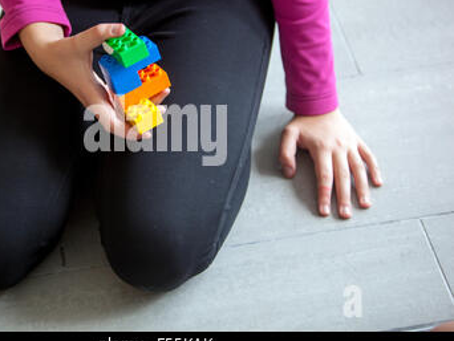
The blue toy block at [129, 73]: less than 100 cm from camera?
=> Yes
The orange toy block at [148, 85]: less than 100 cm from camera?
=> Yes
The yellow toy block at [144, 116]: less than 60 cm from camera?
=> No
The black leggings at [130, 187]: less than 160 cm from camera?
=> Yes
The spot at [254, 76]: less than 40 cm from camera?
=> No
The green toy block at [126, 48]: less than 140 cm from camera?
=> Yes
